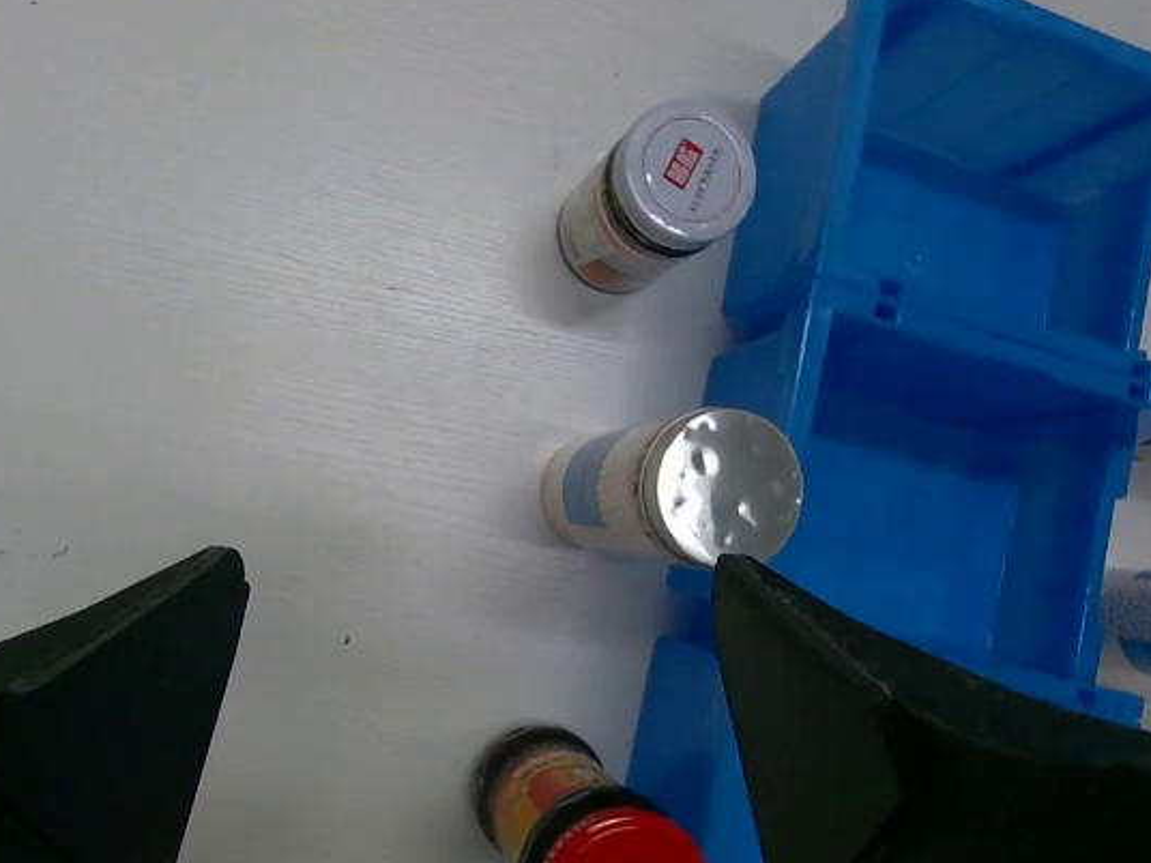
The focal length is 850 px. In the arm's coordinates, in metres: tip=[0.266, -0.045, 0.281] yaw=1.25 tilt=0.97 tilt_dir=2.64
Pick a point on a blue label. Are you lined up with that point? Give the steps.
Blue label: at (585, 469)
Where the gripper would land if lowered vertically: (354, 545)
Gap right in the picture ≈ 0.094 m
Gap up in the picture ≈ 0.034 m
Picture right, in the arm's axes = (cos(yaw), sin(yaw)) = (cos(1.25), sin(1.25)) = (0.315, 0.949)
Picture up, in the arm's axes = (-sin(yaw), cos(yaw)) = (-0.949, 0.315)
Move = gap right × picture right + gap up × picture up = 0.094 × (0.315, 0.949) + 0.034 × (-0.949, 0.315) = (-0.003, 0.100) m
New position = tip + move = (0.266, -0.045) + (-0.003, 0.100) = (0.263, 0.055) m
Distance to move = √((-0.003)² + 0.100²) = 0.100 m
Lined up (within 0.02 m)? 0.100 ≥ 0.02, so no
